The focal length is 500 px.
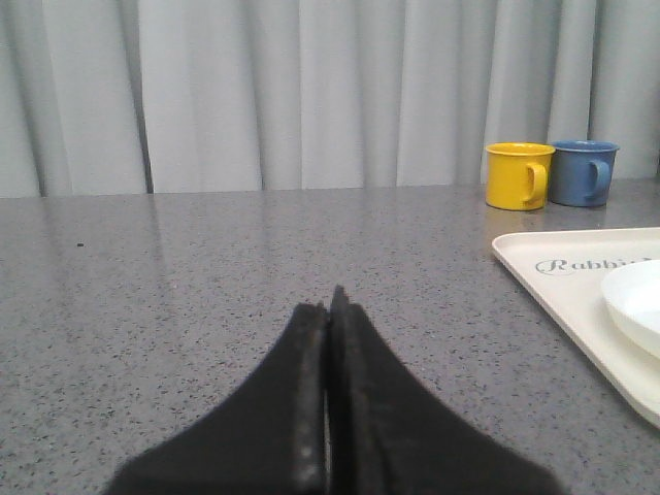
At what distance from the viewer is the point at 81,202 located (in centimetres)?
69.1

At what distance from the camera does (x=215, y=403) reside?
26.9cm

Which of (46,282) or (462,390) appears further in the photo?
(46,282)

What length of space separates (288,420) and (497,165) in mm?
571

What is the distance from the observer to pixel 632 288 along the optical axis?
35.6 cm

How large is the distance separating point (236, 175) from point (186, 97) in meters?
0.123

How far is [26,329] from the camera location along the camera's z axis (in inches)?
13.96

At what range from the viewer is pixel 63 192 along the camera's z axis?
2.387 ft

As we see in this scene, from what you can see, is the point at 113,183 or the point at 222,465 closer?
the point at 222,465

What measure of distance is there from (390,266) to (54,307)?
0.269 meters

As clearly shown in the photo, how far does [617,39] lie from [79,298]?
0.723 meters

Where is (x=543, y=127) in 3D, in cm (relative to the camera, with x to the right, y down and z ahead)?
(30.8, -14.0, 73.5)

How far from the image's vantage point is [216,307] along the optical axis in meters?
0.377

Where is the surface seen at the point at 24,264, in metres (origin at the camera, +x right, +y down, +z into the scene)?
(-0.286, 0.037, 0.475)

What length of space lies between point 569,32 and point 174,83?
1.739 ft

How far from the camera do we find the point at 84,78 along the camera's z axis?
66.5cm

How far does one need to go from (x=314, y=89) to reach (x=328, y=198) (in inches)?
5.87

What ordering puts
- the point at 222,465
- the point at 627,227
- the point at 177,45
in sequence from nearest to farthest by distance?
1. the point at 222,465
2. the point at 627,227
3. the point at 177,45

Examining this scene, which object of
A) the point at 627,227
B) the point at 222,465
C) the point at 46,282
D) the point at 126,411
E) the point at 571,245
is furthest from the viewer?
the point at 627,227

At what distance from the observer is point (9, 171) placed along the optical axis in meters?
0.701

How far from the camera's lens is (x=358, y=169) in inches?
28.45

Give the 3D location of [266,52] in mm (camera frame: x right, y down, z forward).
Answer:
(-86, -231, 680)

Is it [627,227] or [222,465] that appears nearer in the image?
[222,465]
